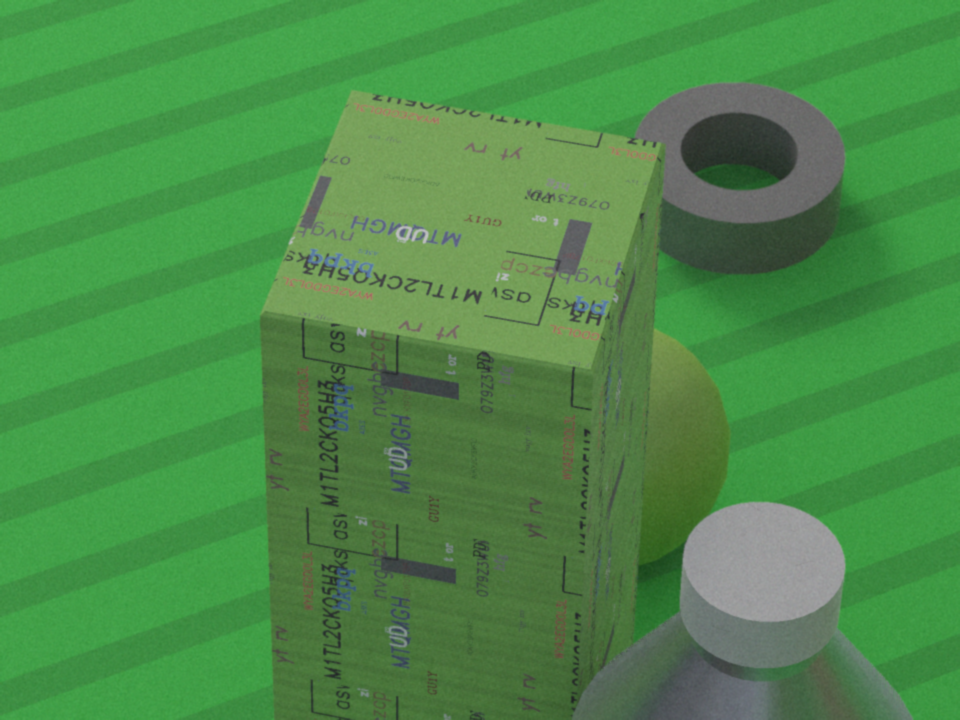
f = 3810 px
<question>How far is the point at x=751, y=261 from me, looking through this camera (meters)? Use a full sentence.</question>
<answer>Relative to the camera, the point at x=751, y=261 sits at a depth of 1.025 meters.</answer>
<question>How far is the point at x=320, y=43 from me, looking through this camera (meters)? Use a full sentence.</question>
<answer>Relative to the camera, the point at x=320, y=43 sits at a depth of 1.094 meters.</answer>
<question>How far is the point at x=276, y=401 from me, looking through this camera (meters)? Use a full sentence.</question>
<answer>Relative to the camera, the point at x=276, y=401 sits at a depth of 0.742 meters.</answer>
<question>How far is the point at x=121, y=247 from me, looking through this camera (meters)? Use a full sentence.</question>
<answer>Relative to the camera, the point at x=121, y=247 sits at a depth of 1.032 meters.</answer>
